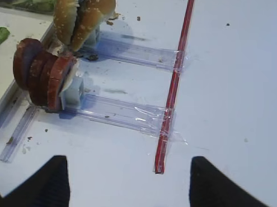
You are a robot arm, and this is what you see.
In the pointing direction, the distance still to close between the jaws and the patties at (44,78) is 7.5 inches.
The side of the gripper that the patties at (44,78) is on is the left.
